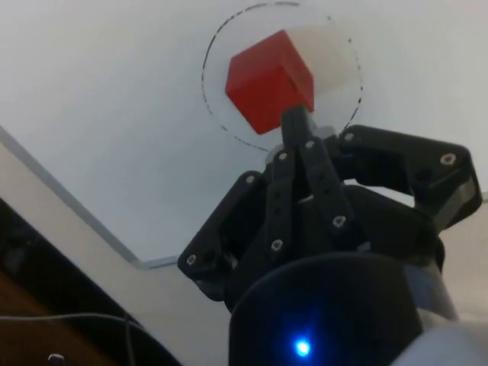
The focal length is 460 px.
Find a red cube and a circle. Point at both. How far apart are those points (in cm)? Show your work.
Red cube: pixel (270, 80), depth: about 32.5 cm
Circle: pixel (314, 32), depth: about 34.5 cm
Difference across the image: about 5.2 cm
Depth difference = 34.5 - 32.5 = 2.0 cm
Straight-line distance = sqrt(difference across the image^2 + depth difference^2) = sqrt(5.2^2 + 2.0^2) = 5.6 cm
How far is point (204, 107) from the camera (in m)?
0.41
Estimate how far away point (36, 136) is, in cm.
46.3
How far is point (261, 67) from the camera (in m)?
0.33
